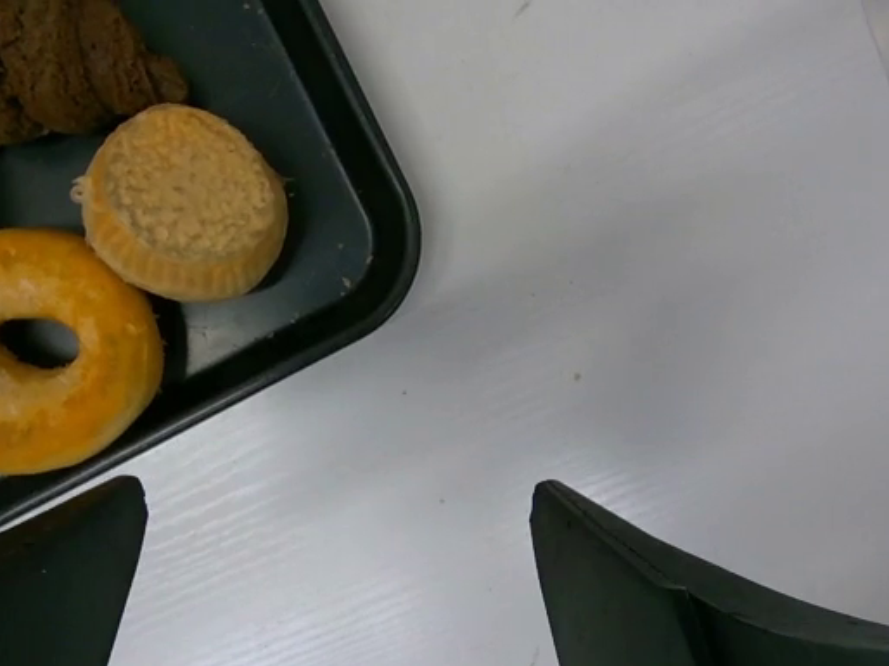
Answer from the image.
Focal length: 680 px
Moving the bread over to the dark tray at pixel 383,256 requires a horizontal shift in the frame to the right.
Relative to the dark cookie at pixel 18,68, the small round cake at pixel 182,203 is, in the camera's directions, 2.0 inches right, 1.6 inches down and 0.1 inches forward.
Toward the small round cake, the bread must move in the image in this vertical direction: up.
